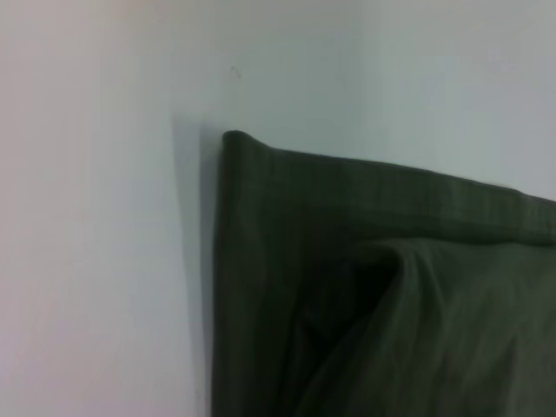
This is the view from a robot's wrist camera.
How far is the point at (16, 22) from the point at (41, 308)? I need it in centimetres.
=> about 8.2 cm
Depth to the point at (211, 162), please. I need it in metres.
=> about 0.187 m
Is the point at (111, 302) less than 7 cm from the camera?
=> no
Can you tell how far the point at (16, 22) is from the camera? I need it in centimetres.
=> about 15.2 cm
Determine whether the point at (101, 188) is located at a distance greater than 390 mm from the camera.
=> no
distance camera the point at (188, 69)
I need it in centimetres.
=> about 18.6 cm
